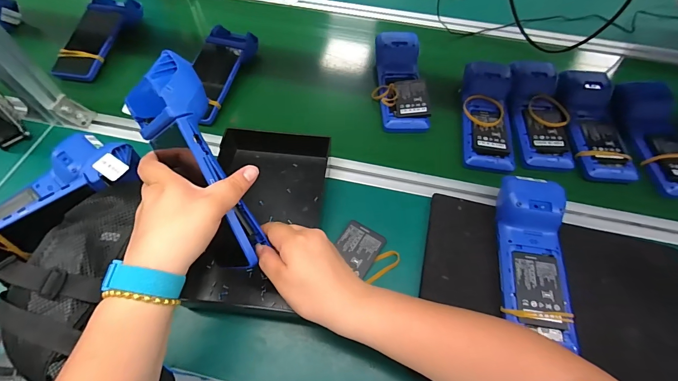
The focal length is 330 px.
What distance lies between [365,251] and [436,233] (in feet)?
0.35

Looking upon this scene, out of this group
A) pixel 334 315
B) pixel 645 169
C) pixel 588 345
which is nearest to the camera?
pixel 334 315

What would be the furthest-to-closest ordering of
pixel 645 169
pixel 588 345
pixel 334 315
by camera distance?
pixel 645 169, pixel 588 345, pixel 334 315

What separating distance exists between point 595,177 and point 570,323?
0.24 meters

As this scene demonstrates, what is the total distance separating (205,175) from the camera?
32.0 centimetres

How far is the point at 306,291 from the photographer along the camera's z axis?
31.0cm

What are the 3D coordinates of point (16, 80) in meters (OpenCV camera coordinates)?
(-0.473, -0.162, 0.495)

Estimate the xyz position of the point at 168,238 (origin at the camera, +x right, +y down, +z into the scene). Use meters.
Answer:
(-0.144, 0.041, 0.281)

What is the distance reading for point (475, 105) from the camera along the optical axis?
1.903 ft

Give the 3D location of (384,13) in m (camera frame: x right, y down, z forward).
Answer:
(0.101, -0.394, 0.736)

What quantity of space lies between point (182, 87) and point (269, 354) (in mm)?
315

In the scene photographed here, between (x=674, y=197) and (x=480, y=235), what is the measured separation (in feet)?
1.03

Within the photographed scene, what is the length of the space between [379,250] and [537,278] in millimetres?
203

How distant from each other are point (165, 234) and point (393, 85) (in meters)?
0.46

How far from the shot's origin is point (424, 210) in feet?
1.60

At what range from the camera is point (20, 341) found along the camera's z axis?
352 mm

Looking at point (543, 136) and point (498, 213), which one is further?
point (543, 136)

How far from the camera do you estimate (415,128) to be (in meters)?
0.57

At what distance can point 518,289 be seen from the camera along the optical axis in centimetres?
40.5

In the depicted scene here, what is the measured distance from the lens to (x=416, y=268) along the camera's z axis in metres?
0.44

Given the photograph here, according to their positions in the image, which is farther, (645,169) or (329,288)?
(645,169)

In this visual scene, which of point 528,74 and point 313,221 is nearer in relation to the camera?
point 313,221

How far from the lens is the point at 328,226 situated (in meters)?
0.48
